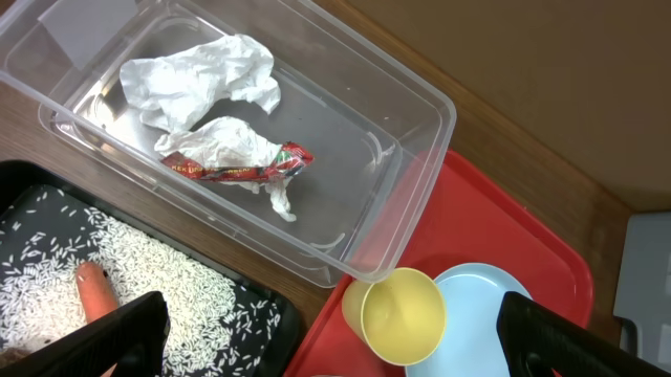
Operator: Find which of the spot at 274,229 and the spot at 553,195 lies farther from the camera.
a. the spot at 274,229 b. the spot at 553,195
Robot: b
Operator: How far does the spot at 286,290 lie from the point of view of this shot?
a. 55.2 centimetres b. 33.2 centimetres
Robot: b
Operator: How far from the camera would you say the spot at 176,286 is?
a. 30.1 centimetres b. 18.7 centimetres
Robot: a
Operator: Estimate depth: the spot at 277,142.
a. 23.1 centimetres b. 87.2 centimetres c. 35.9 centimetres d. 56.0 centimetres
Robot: c
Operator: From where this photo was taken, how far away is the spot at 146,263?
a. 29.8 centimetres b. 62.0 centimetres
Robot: a
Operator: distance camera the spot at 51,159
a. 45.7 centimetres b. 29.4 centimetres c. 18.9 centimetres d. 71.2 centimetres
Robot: b
